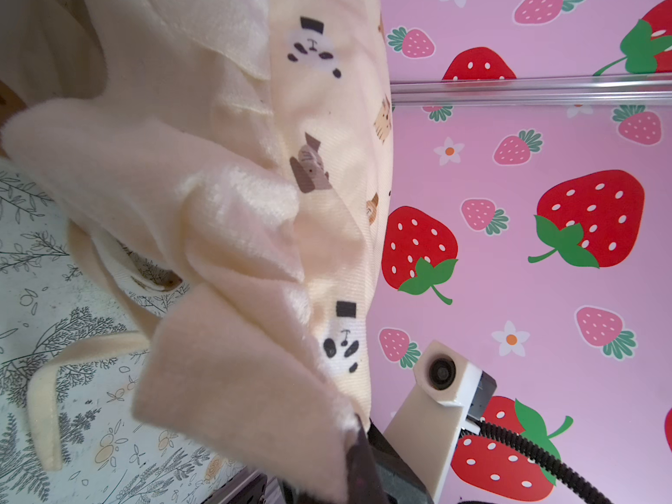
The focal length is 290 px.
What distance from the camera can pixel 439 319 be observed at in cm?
59.3

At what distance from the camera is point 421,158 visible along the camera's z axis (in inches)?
26.08

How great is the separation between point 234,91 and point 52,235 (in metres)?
0.16

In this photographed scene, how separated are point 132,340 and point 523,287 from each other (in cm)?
61.2

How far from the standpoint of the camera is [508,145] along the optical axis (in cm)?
60.5

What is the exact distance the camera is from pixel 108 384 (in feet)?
0.74

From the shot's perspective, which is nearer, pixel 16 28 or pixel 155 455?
pixel 16 28

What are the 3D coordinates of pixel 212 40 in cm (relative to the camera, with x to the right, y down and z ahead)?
(-4.6, -7.3, 11.1)

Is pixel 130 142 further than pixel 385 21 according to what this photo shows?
No

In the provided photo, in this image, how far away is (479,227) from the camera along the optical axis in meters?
0.60

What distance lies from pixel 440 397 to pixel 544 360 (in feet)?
1.65

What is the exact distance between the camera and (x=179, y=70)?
11.2 cm

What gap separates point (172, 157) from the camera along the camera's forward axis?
8.5 centimetres

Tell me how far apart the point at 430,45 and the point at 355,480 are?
68.6 centimetres

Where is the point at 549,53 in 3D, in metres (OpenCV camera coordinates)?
(0.389, -0.338, 0.525)

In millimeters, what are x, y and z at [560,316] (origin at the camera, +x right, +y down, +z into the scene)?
(416, 113, 523)

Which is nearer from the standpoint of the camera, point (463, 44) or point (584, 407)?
point (584, 407)

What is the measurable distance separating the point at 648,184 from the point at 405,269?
0.46 meters

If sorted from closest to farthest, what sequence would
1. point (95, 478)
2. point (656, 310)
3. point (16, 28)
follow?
point (16, 28) < point (95, 478) < point (656, 310)

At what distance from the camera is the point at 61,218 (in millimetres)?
186

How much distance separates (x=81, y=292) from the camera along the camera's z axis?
0.20 metres

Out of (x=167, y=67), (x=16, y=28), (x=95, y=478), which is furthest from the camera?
(x=95, y=478)

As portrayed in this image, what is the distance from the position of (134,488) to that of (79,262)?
0.20m
